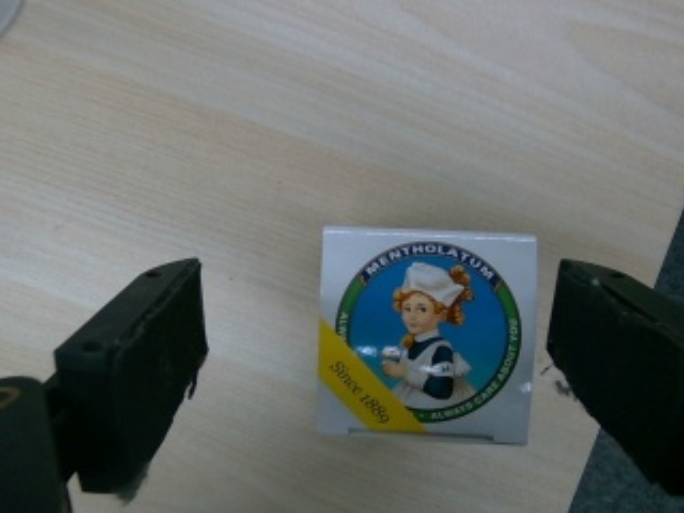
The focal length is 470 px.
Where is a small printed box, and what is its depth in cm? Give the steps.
Position in the image: (426, 325)
Edges: (321, 330), (532, 339)
Size in the image = √((532 − 321)² + (339 − 330)²) = 211 px
Actual size ≈ 4.4 cm
Distance = focal length × actual size ÷ size in the image = 470 × 4.4 ÷ 211 = 9.8 cm
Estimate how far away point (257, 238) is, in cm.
16.1
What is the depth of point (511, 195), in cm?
15.9
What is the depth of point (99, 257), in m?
0.163
